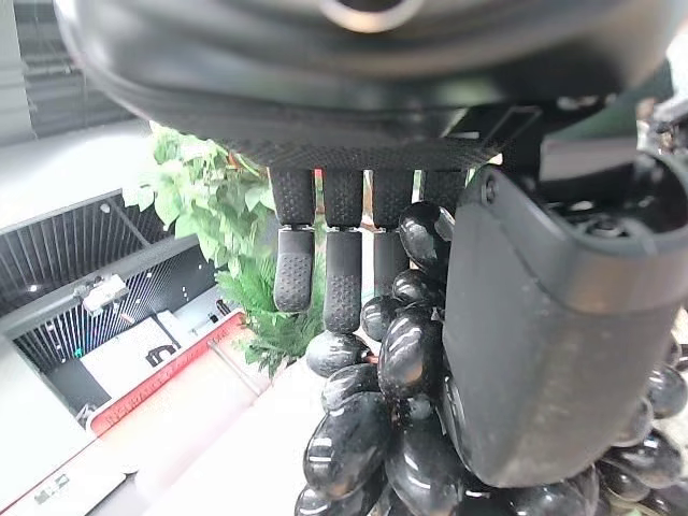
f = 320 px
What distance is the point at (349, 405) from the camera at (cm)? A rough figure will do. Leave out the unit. 9
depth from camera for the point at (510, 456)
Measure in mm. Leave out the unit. 69
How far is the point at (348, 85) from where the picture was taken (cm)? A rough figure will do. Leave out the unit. 5
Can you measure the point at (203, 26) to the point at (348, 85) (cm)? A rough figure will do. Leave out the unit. 2
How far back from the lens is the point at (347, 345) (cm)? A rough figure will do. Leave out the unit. 13
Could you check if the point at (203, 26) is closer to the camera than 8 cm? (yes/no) yes
